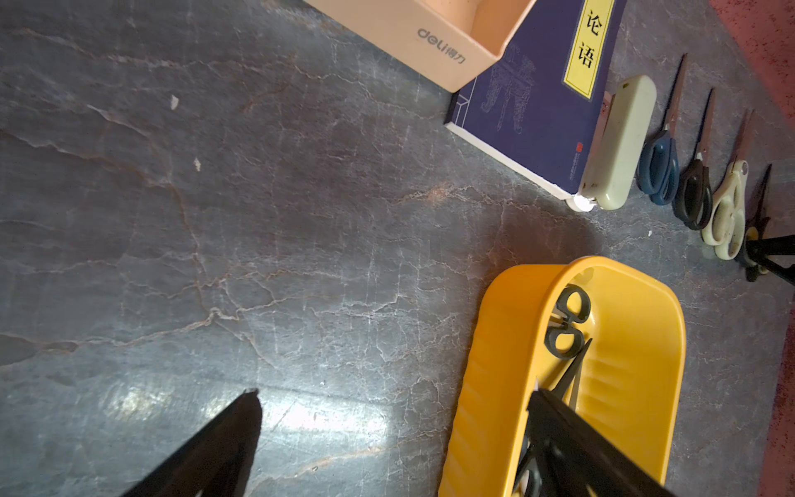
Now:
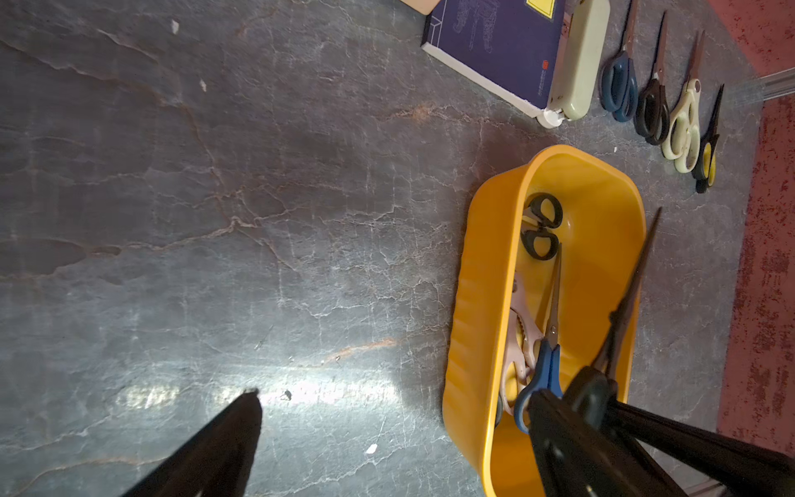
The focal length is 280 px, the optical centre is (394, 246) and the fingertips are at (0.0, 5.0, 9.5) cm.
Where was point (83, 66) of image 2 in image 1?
[65, 144]
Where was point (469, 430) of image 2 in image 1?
out of view
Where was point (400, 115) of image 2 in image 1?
[414, 196]
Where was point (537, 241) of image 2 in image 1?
[559, 338]
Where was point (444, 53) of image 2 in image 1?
[469, 134]
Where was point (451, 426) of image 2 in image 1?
out of view
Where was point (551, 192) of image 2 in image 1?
[579, 284]
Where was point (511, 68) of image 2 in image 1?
[543, 151]
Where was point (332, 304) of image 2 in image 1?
[315, 406]
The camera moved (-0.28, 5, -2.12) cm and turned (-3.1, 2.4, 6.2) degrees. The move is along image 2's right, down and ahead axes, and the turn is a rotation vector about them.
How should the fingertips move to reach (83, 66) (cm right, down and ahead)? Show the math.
Match in image 1: (65, 144)
Lens distortion: small
Corrected for the turn = (65, 144) rotated by (3.1, -2.4, -6.2) degrees = (18, 160)
Disparity in y = 160 - 66 = 94 px
Pixels from centre = 160 - 246 = -86 px
Depth = (focal length * move down - pixels from centre * move ahead) / disparity = (280 * 5 - (-86) * (-2.12)) / 94 = (1400 - 182.32) / 94 = 1217.68 / 94 = 13.0 cm
Right of the camera: about -14.5 cm
Down from the camera: about -7.9 cm
From the fingertips = (right, down, depth) - fingertips = (-14.5, -7.9, 13.0) - (0.0, 5.0, 9.5) = (-14.5, -12.9, 3.5) cm
Is that point where the fingertips would close? no
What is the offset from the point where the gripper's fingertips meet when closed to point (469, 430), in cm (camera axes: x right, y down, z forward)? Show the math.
Match in image 1: out of view, so can't triangulate
Estimated depth: about 19.1 cm
Right of the camera: about 5.1 cm
Down from the camera: about 11.8 cm
From the fingertips = (right, down, depth) - fingertips = (5.1, 11.8, 19.1) - (0.0, 5.0, 9.5) = (5.1, 6.8, 9.6) cm
Is that point where the fingertips would close? no
